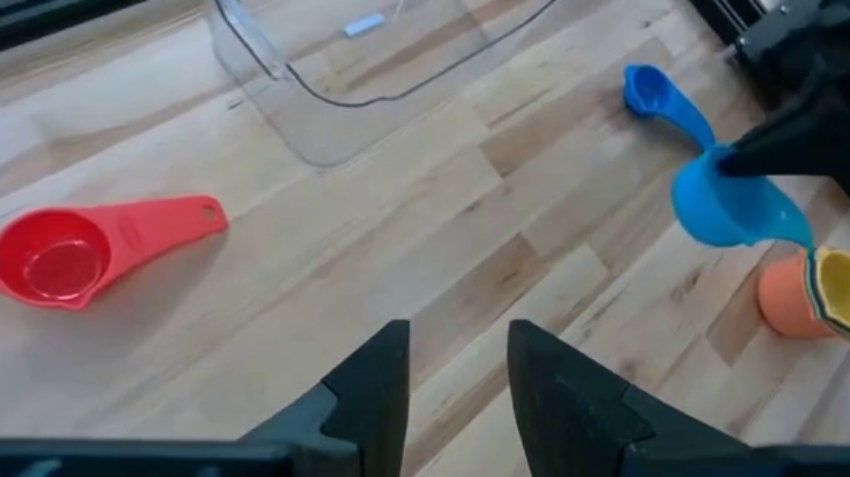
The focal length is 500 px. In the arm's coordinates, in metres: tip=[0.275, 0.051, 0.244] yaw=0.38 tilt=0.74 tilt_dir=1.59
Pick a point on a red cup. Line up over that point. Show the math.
Red cup: pixel (66, 248)
Spot straight below the gripper: (321, 402)
Error right in the image ≈ -0.167 m
Error up in the image ≈ 0.089 m
Image right, in the arm's axes = (cos(yaw), sin(yaw)) = (cos(0.38), sin(0.38)) = (0.929, 0.371)
Image up, in the arm's axes = (-sin(yaw), cos(yaw)) = (-0.371, 0.929)
Move = error right × image right + error up × image up = -0.167 × (0.929, 0.371) + 0.089 × (-0.371, 0.929) = (-0.188, 0.021) m
Target = tip + move = (0.275, 0.051) + (-0.188, 0.021) = (0.087, 0.072) m
Length of the move = √((-0.188)² + 0.021²) = 0.189 m
Lined up before moving (within 0.02 m)? 0.189 ≥ 0.02, so no
